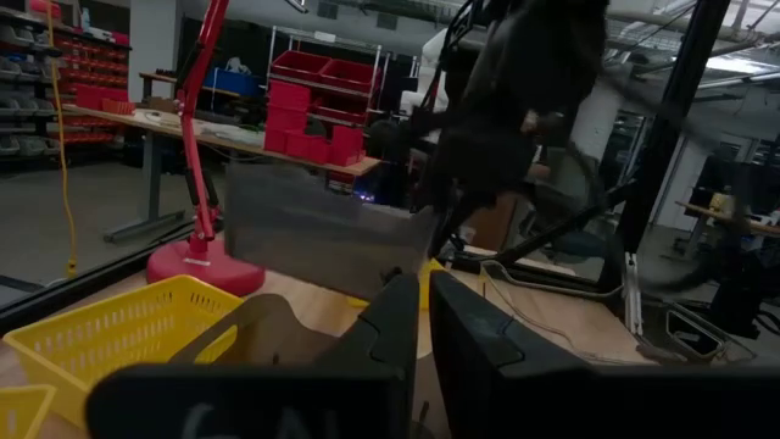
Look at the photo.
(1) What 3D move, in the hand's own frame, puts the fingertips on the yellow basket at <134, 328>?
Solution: It's 10.1 in left, 6.5 in down and 8.6 in forward in the gripper's frame.
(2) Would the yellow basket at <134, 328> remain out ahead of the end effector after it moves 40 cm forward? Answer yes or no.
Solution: no
